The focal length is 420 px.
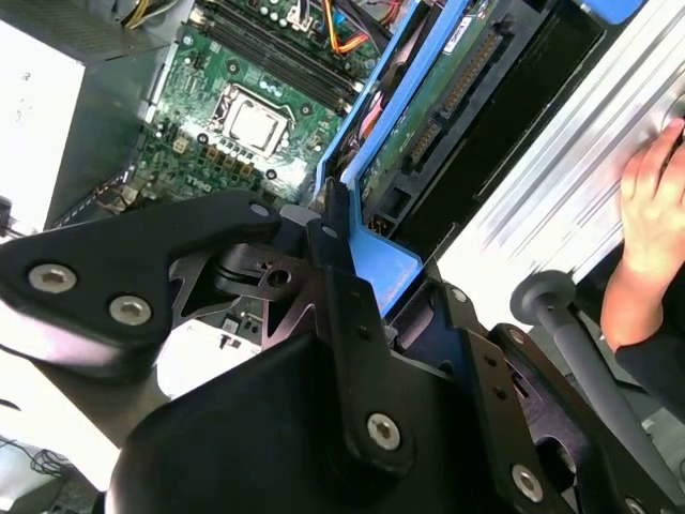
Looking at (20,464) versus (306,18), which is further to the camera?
(20,464)

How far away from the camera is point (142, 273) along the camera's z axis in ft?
0.244

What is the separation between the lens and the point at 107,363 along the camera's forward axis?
0.064 m

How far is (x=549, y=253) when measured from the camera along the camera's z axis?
1.657 ft

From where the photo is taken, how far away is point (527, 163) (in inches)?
17.64

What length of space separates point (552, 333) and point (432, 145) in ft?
1.440

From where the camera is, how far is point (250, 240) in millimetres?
102

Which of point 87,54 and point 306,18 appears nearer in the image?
point 87,54

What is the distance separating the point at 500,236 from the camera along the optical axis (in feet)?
1.617

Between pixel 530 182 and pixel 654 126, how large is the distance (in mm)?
131

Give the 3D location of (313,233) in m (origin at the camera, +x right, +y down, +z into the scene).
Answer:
(-0.007, -0.005, 0.112)

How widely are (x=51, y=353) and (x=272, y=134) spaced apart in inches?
14.51

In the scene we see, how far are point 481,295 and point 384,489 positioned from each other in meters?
0.502

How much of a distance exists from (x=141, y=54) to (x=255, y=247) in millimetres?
305

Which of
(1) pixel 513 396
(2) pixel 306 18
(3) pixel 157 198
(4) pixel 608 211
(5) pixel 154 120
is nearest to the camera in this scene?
(1) pixel 513 396

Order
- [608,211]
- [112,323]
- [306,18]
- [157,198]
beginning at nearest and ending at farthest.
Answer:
[112,323] → [306,18] → [157,198] → [608,211]

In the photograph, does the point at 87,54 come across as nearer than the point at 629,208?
Yes

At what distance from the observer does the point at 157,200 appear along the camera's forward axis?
1.458ft

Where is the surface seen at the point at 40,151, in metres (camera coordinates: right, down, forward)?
(-0.199, -0.068, 0.277)

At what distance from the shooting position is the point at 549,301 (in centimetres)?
50.9

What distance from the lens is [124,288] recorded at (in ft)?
0.230

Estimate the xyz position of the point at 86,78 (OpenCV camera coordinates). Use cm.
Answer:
(-15.8, -10.9, 25.9)

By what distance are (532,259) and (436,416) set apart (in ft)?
1.572
